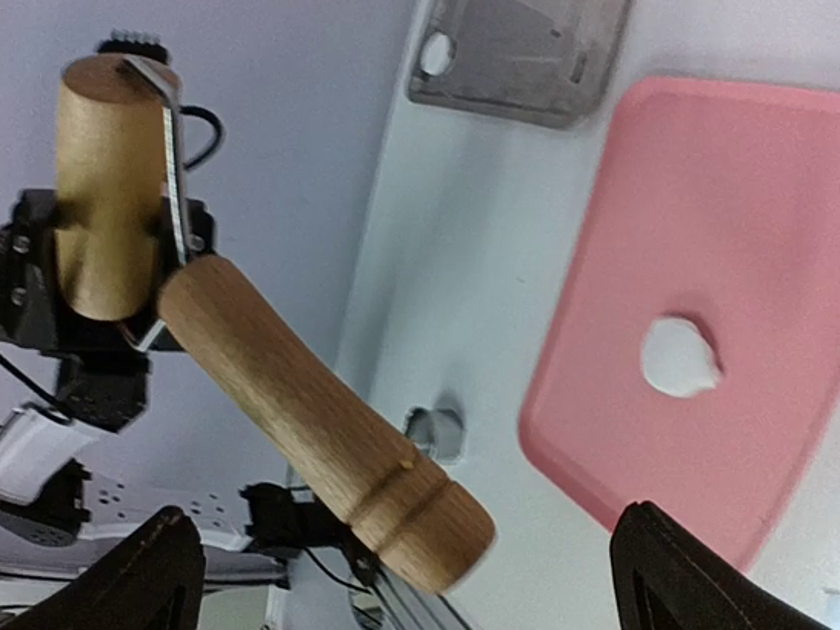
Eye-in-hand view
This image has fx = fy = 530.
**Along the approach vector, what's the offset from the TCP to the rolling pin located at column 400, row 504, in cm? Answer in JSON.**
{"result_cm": 2.8}

